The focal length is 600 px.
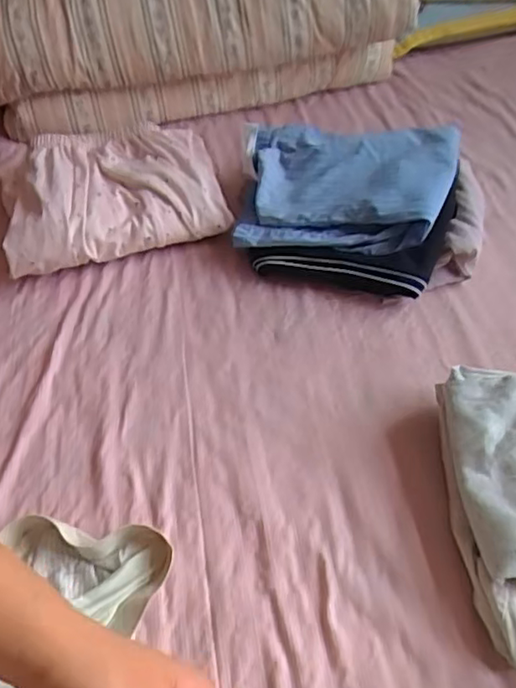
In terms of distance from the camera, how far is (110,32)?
905mm

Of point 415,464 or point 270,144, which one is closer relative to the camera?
point 415,464

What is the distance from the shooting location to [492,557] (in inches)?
19.16

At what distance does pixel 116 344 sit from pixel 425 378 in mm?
347

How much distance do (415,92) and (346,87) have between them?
0.196 meters

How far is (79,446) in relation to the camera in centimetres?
60.1

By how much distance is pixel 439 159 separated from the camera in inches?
29.56

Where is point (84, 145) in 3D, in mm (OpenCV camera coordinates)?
(-233, -265, 812)

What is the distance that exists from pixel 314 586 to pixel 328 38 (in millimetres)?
775

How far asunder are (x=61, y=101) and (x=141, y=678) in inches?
34.05

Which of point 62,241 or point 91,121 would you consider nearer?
point 62,241

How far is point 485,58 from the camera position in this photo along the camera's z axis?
116.6 cm

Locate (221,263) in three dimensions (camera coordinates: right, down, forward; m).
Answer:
(-0.046, -0.101, 0.763)

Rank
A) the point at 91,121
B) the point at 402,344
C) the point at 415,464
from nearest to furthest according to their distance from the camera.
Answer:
the point at 415,464 → the point at 402,344 → the point at 91,121

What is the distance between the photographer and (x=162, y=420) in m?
0.619

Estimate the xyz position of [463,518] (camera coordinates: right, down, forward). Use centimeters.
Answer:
(18.2, 15.4, 53.1)

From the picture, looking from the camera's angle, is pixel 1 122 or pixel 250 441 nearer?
pixel 250 441

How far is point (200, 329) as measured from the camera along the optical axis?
2.345ft

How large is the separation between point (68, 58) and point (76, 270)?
37.7cm

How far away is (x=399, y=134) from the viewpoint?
2.553 feet

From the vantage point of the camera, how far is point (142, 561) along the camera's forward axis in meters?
0.519

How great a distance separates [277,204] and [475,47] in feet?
2.280

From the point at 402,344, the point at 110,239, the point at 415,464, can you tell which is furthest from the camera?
the point at 110,239
